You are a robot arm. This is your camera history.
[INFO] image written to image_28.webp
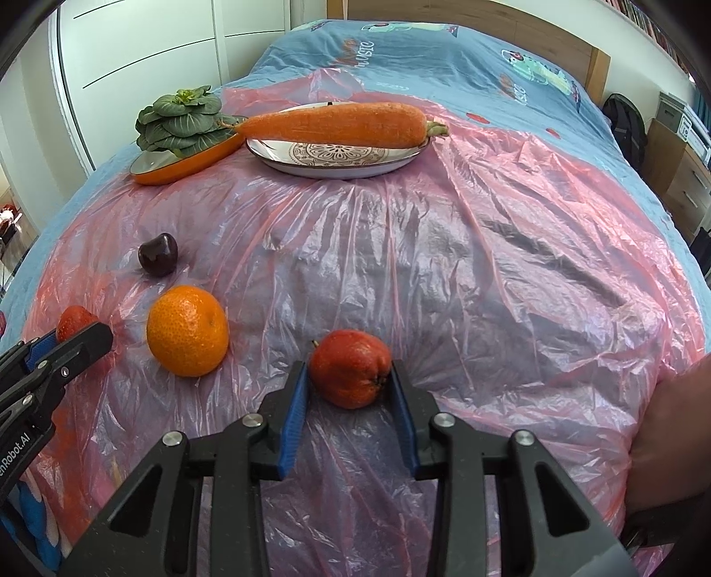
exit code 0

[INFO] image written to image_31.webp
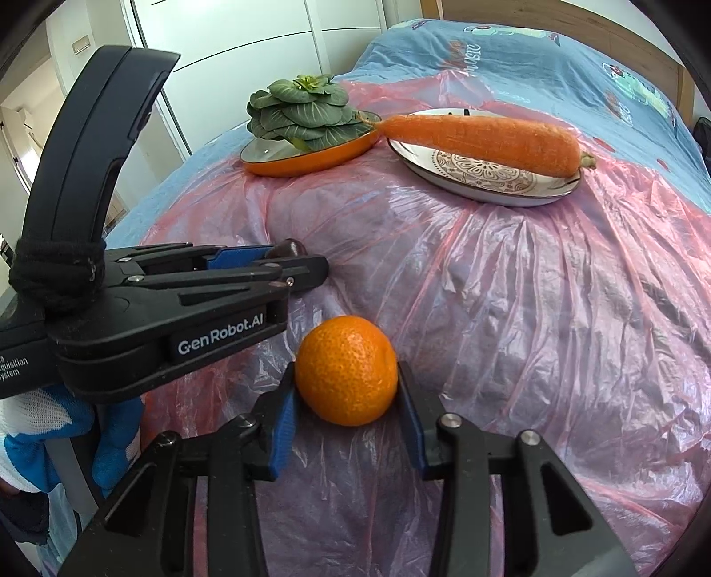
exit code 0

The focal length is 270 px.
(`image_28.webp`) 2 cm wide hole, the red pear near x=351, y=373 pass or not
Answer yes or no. no
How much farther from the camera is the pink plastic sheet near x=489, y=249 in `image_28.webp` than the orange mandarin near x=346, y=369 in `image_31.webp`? 5.6 cm
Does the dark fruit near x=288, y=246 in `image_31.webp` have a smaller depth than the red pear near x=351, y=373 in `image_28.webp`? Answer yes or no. no
